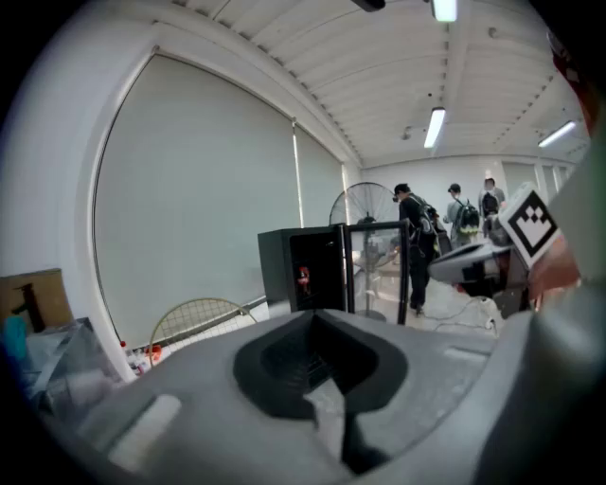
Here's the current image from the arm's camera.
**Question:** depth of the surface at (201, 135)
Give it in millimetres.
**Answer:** About 771 millimetres.

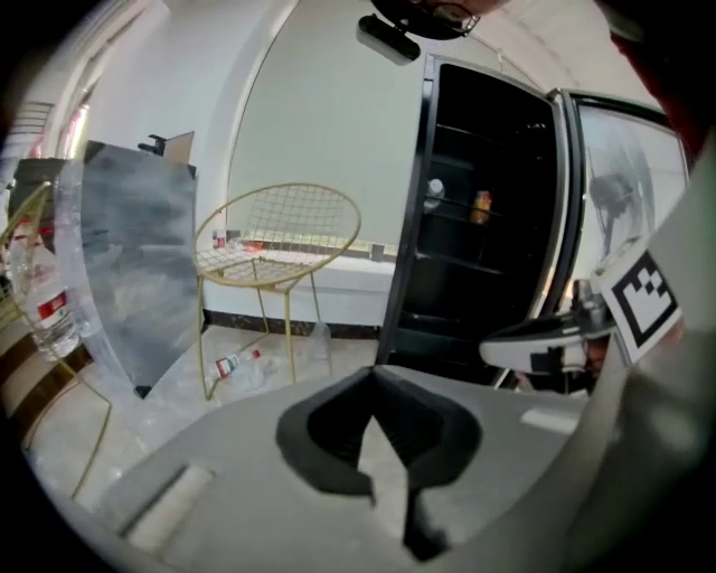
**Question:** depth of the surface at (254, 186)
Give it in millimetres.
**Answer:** About 781 millimetres.

